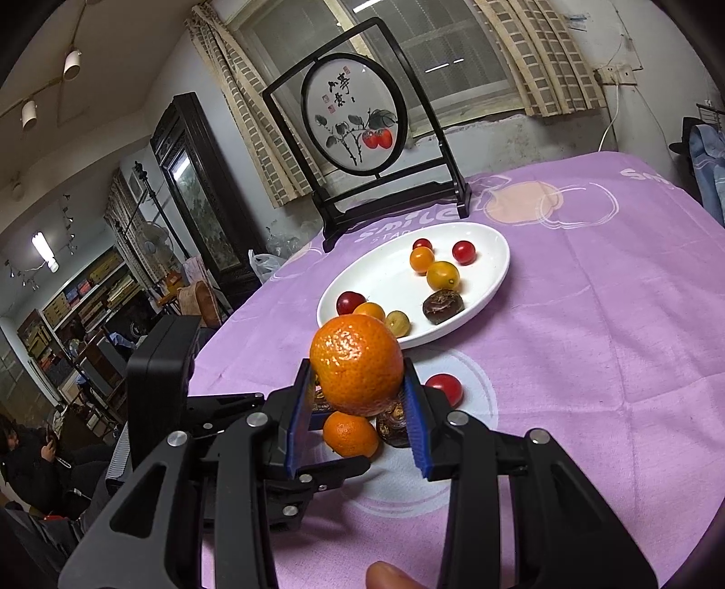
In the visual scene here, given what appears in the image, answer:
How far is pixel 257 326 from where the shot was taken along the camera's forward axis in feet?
1.58

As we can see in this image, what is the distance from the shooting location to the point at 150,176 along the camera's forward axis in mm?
1759

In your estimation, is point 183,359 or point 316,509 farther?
point 316,509

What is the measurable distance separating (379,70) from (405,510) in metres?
0.61

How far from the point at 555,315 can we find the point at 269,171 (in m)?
1.28

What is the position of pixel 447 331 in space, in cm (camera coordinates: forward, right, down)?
(24.1, 8.0, 3.2)

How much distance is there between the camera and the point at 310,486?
132 millimetres

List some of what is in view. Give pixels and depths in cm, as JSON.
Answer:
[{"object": "purple tablecloth", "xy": [588, 363], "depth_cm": 15.7}, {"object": "mandarin", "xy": [356, 364], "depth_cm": 10.6}]

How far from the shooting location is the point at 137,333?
3.14 meters

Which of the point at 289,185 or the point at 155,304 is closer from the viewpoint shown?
the point at 289,185

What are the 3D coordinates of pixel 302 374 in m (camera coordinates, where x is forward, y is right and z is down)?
(0.108, -0.023, 0.031)

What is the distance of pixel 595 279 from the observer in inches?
8.29

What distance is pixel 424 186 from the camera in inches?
22.03

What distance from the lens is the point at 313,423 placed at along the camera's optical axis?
21.1cm

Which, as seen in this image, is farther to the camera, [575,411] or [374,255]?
[374,255]

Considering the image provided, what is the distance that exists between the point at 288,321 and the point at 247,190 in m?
1.46

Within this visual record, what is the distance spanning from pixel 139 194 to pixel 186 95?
154.5 cm

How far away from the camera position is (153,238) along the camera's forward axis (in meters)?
1.86
